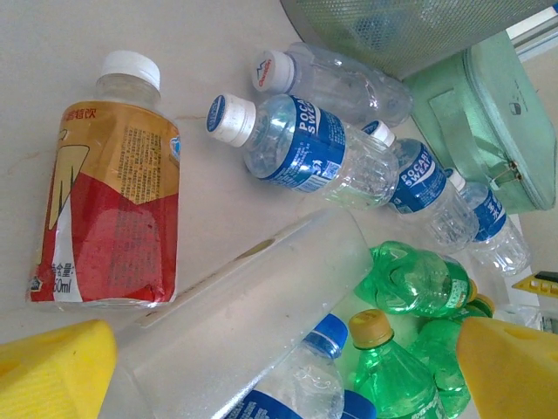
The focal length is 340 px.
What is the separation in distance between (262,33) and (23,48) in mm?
189

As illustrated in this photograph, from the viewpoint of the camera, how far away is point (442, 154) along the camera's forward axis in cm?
45.3

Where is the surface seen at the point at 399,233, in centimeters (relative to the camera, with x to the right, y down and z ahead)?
(13.0, 2.7, 37.1)

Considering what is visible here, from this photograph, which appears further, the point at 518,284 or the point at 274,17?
the point at 518,284

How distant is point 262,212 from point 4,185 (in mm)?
156

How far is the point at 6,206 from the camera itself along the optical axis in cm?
16.6

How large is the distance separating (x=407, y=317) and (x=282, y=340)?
0.211 m

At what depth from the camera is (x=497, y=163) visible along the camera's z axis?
1.389ft

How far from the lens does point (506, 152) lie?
1.351 feet

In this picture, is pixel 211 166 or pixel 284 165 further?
pixel 211 166

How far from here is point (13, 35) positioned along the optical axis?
7.26 inches

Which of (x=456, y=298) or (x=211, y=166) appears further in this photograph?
(x=456, y=298)

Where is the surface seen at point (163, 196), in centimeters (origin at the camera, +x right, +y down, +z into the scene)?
(-5.4, -0.6, 15.9)

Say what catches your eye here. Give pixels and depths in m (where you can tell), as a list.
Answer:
- red-labelled bottle [110,201]: 0.142 m
- blue-capped clear bottle [310,375]
- blue-labelled bottle [300,153]: 0.222 m

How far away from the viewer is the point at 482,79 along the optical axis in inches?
15.16

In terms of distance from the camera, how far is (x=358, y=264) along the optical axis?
233 millimetres

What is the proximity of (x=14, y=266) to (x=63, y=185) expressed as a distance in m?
0.056

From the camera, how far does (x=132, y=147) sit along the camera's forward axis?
15.3 cm
